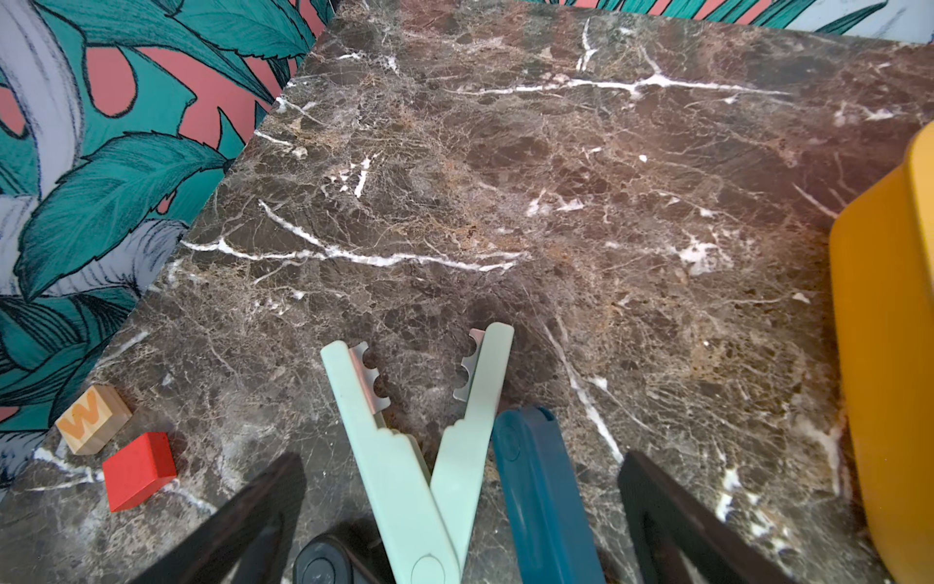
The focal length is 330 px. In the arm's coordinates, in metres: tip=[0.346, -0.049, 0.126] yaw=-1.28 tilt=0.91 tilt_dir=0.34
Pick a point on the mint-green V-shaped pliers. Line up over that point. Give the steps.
Mint-green V-shaped pliers: at (423, 505)
Where the gripper would land: (470, 457)
Offset right in the picture ~ -0.025 m
Offset up in the picture ~ -0.021 m
Picture right, in the arm's axes = (cos(yaw), sin(yaw)) = (cos(-1.28), sin(-1.28)) = (0.287, -0.958)
Picture up, in the arm's axes = (-sin(yaw), cos(yaw)) = (0.958, 0.287)
Move = offset right * picture right + offset up * picture up = -0.025 * (0.287, -0.958) + (-0.021) * (0.958, 0.287) = (-0.027, 0.018) m
Goal = tip + move = (0.346, -0.049) + (-0.027, 0.018) = (0.319, -0.031) m
Length of the move = sqrt((-0.027)**2 + 0.018**2) = 0.032 m
Lined up already (within 0.02 m)? 0.032 >= 0.02, so no
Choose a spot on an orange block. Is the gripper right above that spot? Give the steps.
Orange block: at (98, 414)
Where the gripper would land: (470, 457)
Offset right in the picture ~ -0.245 m
Offset up in the picture ~ 0.023 m
Picture right, in the arm's axes = (cos(yaw), sin(yaw)) = (cos(-1.28), sin(-1.28)) = (0.287, -0.958)
Picture up, in the arm's axes = (-sin(yaw), cos(yaw)) = (0.958, 0.287)
Move = offset right * picture right + offset up * picture up = -0.245 * (0.287, -0.958) + 0.023 * (0.958, 0.287) = (-0.048, 0.241) m
Goal = tip + move = (0.346, -0.049) + (-0.048, 0.241) = (0.298, 0.192) m
Length of the move = sqrt((-0.048)**2 + 0.241**2) = 0.246 m
Lined up (within 0.02 m)? 0.246 >= 0.02, so no
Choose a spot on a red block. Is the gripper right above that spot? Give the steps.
Red block: at (141, 467)
Where the gripper would land: (470, 457)
Offset right in the picture ~ -0.202 m
Offset up in the picture ~ -0.005 m
Picture right, in the arm's axes = (cos(yaw), sin(yaw)) = (cos(-1.28), sin(-1.28)) = (0.287, -0.958)
Picture up, in the arm's axes = (-sin(yaw), cos(yaw)) = (0.958, 0.287)
Move = offset right * picture right + offset up * picture up = -0.202 * (0.287, -0.958) + (-0.005) * (0.958, 0.287) = (-0.063, 0.192) m
Goal = tip + move = (0.346, -0.049) + (-0.063, 0.192) = (0.283, 0.143) m
Length of the move = sqrt((-0.063)**2 + 0.192**2) = 0.202 m
Lined up (within 0.02 m)? 0.202 >= 0.02, so no
